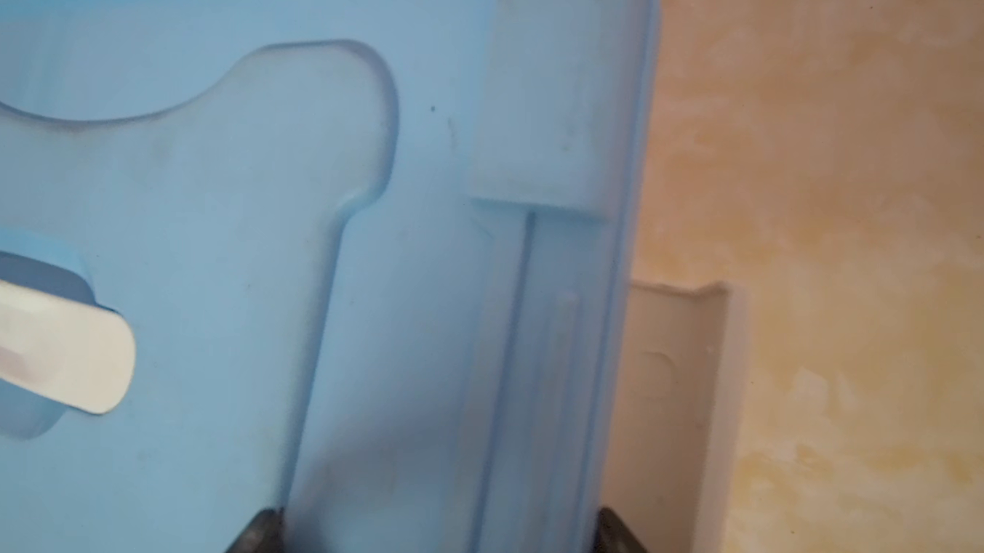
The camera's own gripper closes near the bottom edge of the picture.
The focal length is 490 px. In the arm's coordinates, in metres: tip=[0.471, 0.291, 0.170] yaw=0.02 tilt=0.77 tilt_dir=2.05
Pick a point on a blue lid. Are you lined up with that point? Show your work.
Blue lid: at (275, 119)
Where the gripper would land if it went straight down: (428, 538)
Gap right in the picture ≈ -0.033 m
Gap up in the picture ≈ 0.084 m
Picture right, in the arm's axes = (cos(yaw), sin(yaw)) = (cos(0.02), sin(0.02)) = (1.000, 0.020)
Picture up, in the arm's axes = (-sin(yaw), cos(yaw)) = (-0.020, 1.000)
Move = gap right · picture right + gap up · picture up = -0.033 · (1.000, 0.020) + 0.084 · (-0.020, 1.000) = (-0.035, 0.083) m
Target = tip + move = (0.471, 0.291) + (-0.035, 0.083) = (0.436, 0.374) m
Length of the move = √((-0.035)² + 0.083²) = 0.090 m
Lined up (within 0.02 m)? 0.090 ≥ 0.02, so no
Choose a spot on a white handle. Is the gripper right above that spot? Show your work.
White handle: at (52, 343)
Where the gripper would land if it went straight down: (428, 538)
Gap right in the picture ≈ -0.110 m
Gap up in the picture ≈ 0.037 m
Picture right, in the arm's axes = (cos(yaw), sin(yaw)) = (cos(0.02), sin(0.02)) = (1.000, 0.020)
Picture up, in the arm's axes = (-sin(yaw), cos(yaw)) = (-0.020, 1.000)
Move = gap right · picture right + gap up · picture up = -0.110 · (1.000, 0.020) + 0.037 · (-0.020, 1.000) = (-0.111, 0.035) m
Target = tip + move = (0.471, 0.291) + (-0.111, 0.035) = (0.360, 0.326) m
Length of the move = √((-0.111)² + 0.035²) = 0.116 m
Lined up (within 0.02 m)? 0.116 ≥ 0.02, so no
